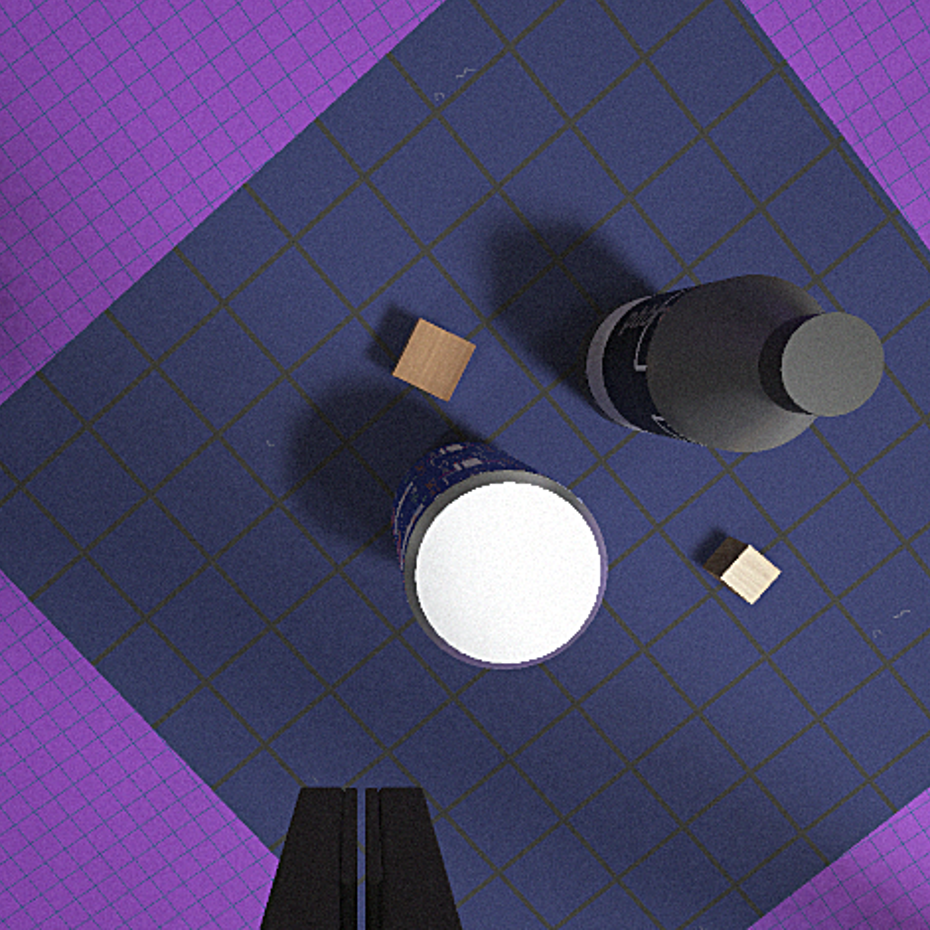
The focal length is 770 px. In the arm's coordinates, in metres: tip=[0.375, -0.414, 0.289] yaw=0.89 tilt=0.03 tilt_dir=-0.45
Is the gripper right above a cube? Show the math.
Cube: pixel (433, 360)
Going straight down, the gripper lands at: (358, 496)
Error right in the picture ~ 0.034 m
Error up in the picture ~ 0.066 m
Picture right, in the arm's axes = (cos(yaw), sin(yaw)) = (cos(0.89), sin(0.89)) = (0.629, 0.777)
Picture up, in the arm's axes = (-sin(yaw), cos(yaw)) = (-0.777, 0.629)
Move = error right * picture right + error up * picture up = 0.034 * (0.629, 0.777) + 0.066 * (-0.777, 0.629) = (-0.030, 0.068) m
New position = tip + move = (0.375, -0.414) + (-0.030, 0.068) = (0.345, -0.346) m
Distance to move = sqrt((-0.030)**2 + 0.068**2) = 0.074 m
Lined up (within 0.02 m)? 0.074 >= 0.02, so no
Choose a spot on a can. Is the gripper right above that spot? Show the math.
Can: pixel (496, 555)
Going straight down, the gripper lands at: (358, 496)
Error right in the picture ~ 0.049 m
Error up in the picture ~ -0.003 m
Picture right, in the arm's axes = (cos(yaw), sin(yaw)) = (cos(0.89), sin(0.89)) = (0.629, 0.777)
Picture up, in the arm's axes = (-sin(yaw), cos(yaw)) = (-0.777, 0.629)
Move = error right * picture right + error up * picture up = 0.049 * (0.629, 0.777) + (-0.003) * (-0.777, 0.629) = (0.033, 0.036) m
New position = tip + move = (0.375, -0.414) + (0.033, 0.036) = (0.408, -0.378) m
Distance to move = sqrt(0.033**2 + 0.036**2) = 0.049 m
Lined up (within 0.02 m)? 0.049 >= 0.02, so no
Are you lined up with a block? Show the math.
Block: pixel (741, 569)
Going straight down, the gripper lands at: (358, 496)
Error right in the picture ~ 0.183 m
Error up in the picture ~ -0.033 m
Picture right, in the arm's axes = (cos(yaw), sin(yaw)) = (cos(0.89), sin(0.89)) = (0.629, 0.777)
Picture up, in the arm's axes = (-sin(yaw), cos(yaw)) = (-0.777, 0.629)
Move = error right * picture right + error up * picture up = 0.183 * (0.629, 0.777) + (-0.033) * (-0.777, 0.629) = (0.141, 0.121) m
New position = tip + move = (0.375, -0.414) + (0.141, 0.121) = (0.516, -0.293) m
Distance to move = sqrt(0.141**2 + 0.121**2) = 0.186 m
Lined up (within 0.02 m)? 0.186 >= 0.02, so no
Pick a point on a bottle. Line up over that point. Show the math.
Bottle: pixel (727, 364)
Going straight down, the gripper lands at: (358, 496)
Error right in the picture ~ 0.119 m
Error up in the picture ~ 0.064 m
Picture right, in the arm's axes = (cos(yaw), sin(yaw)) = (cos(0.89), sin(0.89)) = (0.629, 0.777)
Picture up, in the arm's axes = (-sin(yaw), cos(yaw)) = (-0.777, 0.629)
Move = error right * picture right + error up * picture up = 0.119 * (0.629, 0.777) + 0.064 * (-0.777, 0.629) = (0.025, 0.133) m
New position = tip + move = (0.375, -0.414) + (0.025, 0.133) = (0.400, -0.281) m
Distance to move = sqrt(0.025**2 + 0.133**2) = 0.135 m
Lined up before moving (within 0.02 m)? 0.135 >= 0.02, so no
